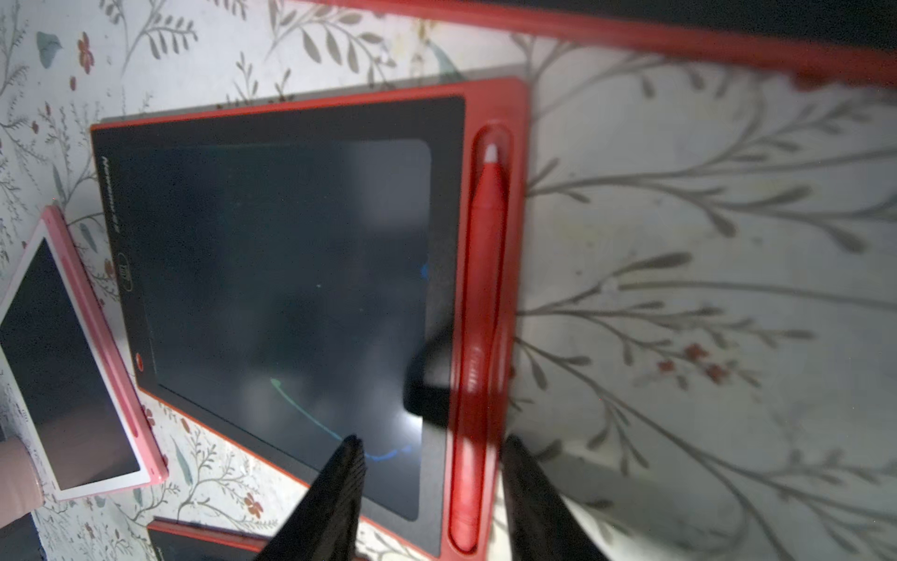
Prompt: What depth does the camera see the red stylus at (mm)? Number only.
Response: 78

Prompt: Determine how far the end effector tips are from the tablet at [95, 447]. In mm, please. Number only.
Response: 321

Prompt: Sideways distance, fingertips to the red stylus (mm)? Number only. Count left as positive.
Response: -12

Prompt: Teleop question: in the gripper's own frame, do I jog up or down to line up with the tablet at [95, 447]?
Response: down

